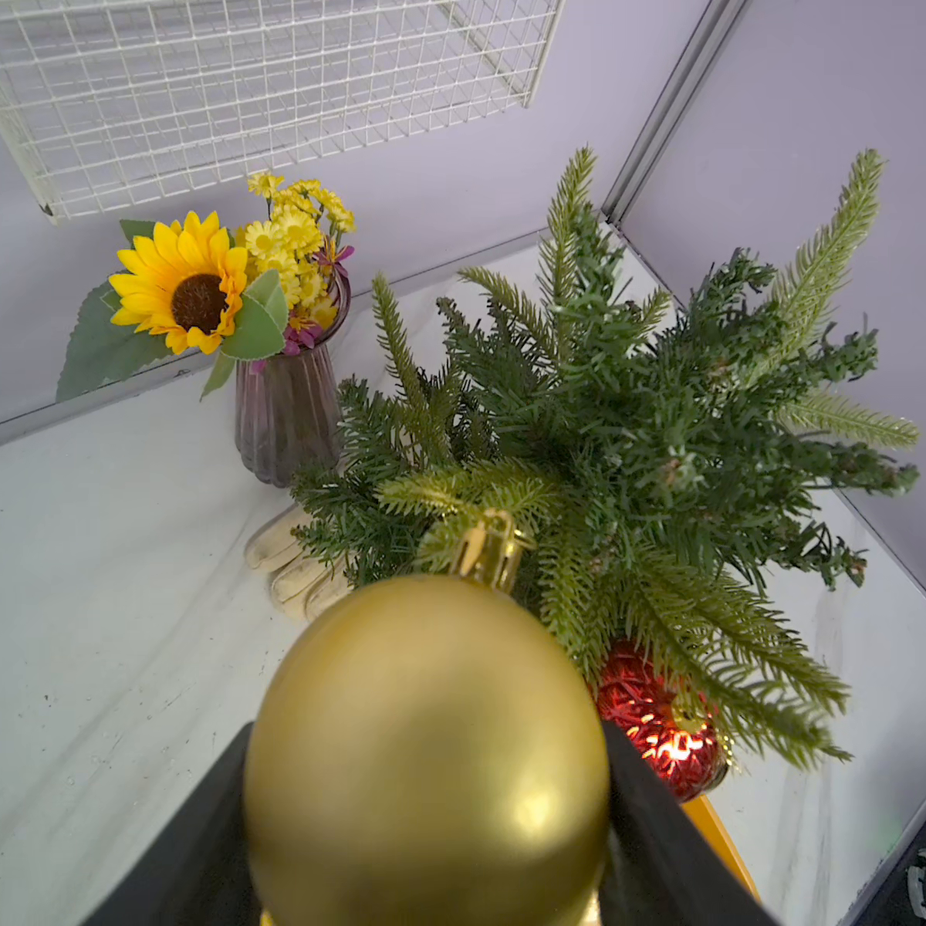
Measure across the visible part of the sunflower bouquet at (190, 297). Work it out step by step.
Actual span ≈ 17.8 cm
Edges: (70, 339), (343, 245)
Span in the image = sqrt((343 - 70)^2 + (339 - 245)^2) = 289 px
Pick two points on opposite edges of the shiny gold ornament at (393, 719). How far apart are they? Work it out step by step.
Actual span ≈ 4.8 cm
Edges: (257, 719), (597, 719)
Span in the image = 597 - 257 = 340 px
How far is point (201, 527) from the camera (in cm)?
47.9
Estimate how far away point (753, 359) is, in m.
0.167
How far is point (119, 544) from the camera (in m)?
0.459
